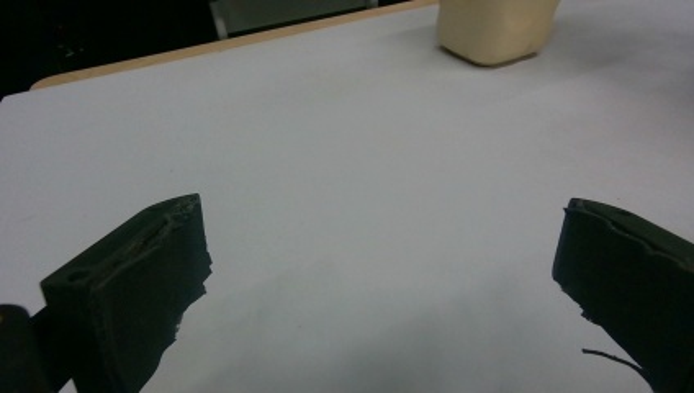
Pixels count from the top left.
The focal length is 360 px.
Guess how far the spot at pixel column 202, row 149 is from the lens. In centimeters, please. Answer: 24.6 cm.
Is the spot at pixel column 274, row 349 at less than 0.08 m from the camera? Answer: No.
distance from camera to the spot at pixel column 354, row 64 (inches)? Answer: 13.4 in.
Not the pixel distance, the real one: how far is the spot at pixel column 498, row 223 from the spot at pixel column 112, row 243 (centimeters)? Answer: 16.9 cm.
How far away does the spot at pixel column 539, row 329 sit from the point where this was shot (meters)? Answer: 0.141 m.
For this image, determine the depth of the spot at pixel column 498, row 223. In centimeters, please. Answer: 18.3 cm.
